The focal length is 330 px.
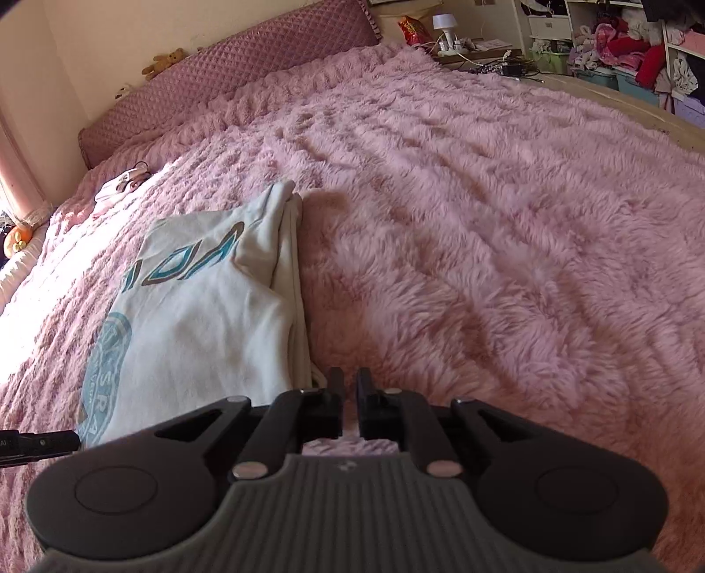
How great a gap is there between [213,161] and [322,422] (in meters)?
0.95

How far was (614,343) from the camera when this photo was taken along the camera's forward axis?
0.13 metres

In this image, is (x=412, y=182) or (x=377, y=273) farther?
(x=412, y=182)

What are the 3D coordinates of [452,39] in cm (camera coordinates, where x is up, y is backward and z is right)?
(110.9, -105.9, 44.8)

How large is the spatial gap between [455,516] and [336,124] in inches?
29.17

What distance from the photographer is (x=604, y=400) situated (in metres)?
0.12

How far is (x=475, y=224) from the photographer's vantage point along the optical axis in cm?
23.6

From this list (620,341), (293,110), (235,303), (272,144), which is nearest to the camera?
(620,341)

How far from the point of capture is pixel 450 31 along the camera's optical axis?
1.04m

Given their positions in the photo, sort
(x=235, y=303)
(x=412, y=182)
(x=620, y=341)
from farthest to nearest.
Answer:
1. (x=412, y=182)
2. (x=235, y=303)
3. (x=620, y=341)

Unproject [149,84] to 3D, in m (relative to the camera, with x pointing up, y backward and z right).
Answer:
(1.325, -1.464, -1.249)

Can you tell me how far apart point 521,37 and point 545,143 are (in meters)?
2.43

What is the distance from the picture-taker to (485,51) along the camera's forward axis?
1.00 meters

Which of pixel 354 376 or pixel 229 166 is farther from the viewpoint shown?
pixel 229 166

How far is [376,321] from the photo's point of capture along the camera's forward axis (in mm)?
202

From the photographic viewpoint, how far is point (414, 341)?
18.1 centimetres

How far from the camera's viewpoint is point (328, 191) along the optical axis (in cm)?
36.0

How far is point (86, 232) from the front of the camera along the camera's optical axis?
2.962 feet

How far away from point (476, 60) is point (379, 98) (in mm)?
695

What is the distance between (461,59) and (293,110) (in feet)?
2.35

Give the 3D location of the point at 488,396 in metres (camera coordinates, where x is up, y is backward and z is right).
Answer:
(-0.048, -0.143, 0.067)

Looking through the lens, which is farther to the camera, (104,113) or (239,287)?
(104,113)

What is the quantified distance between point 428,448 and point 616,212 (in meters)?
0.24
